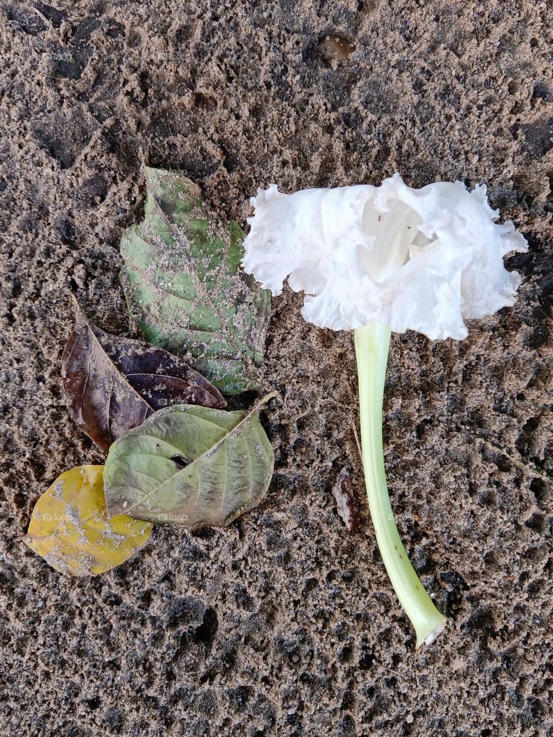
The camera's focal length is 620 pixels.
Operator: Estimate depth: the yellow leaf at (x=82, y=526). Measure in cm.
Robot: Roughly 20.6cm.
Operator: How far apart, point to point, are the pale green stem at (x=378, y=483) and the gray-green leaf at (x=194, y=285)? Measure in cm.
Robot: Roughly 9.0cm.
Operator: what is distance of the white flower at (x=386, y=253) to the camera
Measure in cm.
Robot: Around 18.7cm.
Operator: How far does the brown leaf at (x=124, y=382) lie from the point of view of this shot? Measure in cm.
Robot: It's roughly 20.9cm from the lens.
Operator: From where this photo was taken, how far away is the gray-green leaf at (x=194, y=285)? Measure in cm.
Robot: I'd say 21.2cm.
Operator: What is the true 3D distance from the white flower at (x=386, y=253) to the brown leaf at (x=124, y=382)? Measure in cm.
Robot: It's about 9.5cm.
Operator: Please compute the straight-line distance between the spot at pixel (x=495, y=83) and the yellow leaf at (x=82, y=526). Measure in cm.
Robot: roughly 20.4cm
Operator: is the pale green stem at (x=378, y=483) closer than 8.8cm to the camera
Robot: No.
